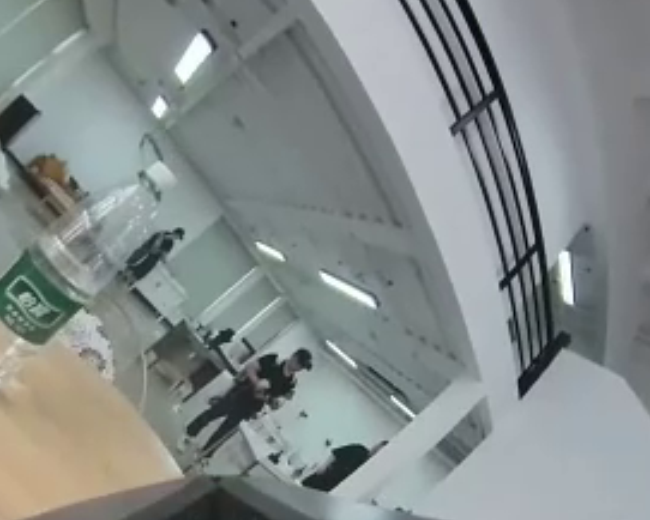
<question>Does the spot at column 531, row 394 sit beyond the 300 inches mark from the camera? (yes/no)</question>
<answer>no</answer>
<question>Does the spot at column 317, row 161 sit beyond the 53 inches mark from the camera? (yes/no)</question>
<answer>yes</answer>
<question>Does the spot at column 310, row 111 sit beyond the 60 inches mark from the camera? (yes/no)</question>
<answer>yes</answer>
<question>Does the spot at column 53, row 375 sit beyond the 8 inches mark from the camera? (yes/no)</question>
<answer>yes</answer>
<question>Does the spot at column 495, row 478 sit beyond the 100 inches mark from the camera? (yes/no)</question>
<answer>yes</answer>
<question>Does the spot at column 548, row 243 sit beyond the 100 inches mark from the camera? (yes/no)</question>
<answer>yes</answer>
